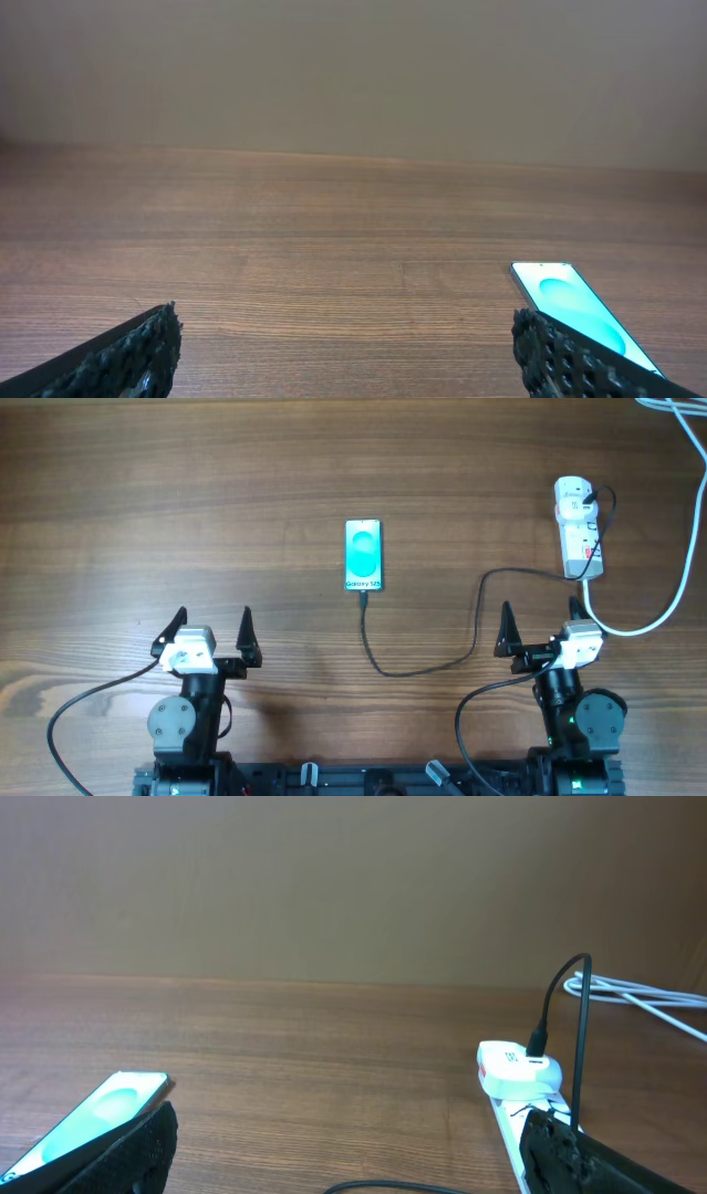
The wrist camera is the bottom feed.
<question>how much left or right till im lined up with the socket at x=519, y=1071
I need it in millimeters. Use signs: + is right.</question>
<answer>153</answer>
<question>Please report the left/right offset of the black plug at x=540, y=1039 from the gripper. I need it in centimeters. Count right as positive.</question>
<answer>17.5</answer>
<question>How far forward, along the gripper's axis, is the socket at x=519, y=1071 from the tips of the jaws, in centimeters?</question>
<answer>19.4</answer>
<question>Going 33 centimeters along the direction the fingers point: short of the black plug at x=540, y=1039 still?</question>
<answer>no</answer>
